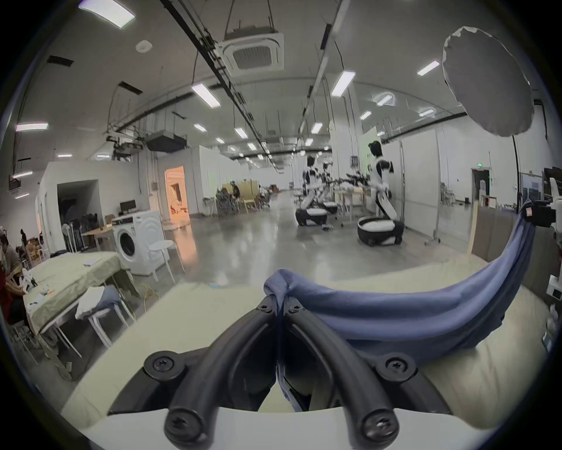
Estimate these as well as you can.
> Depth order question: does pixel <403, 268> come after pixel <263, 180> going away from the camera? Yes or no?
no
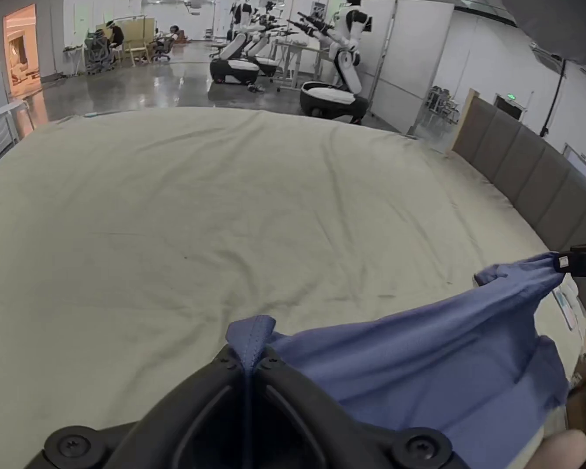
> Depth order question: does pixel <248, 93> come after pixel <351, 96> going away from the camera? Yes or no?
yes
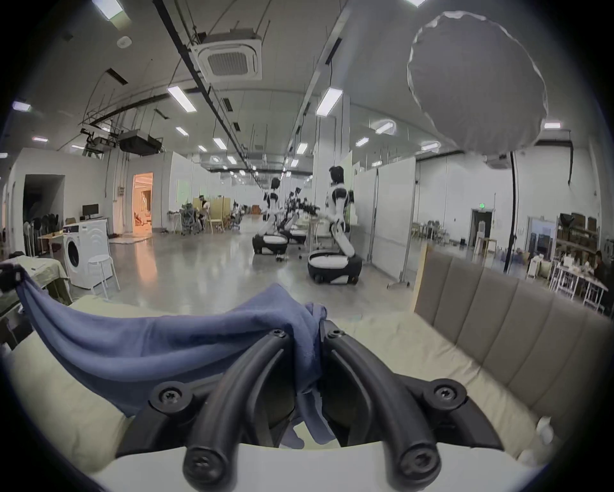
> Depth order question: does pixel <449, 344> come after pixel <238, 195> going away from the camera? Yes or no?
no
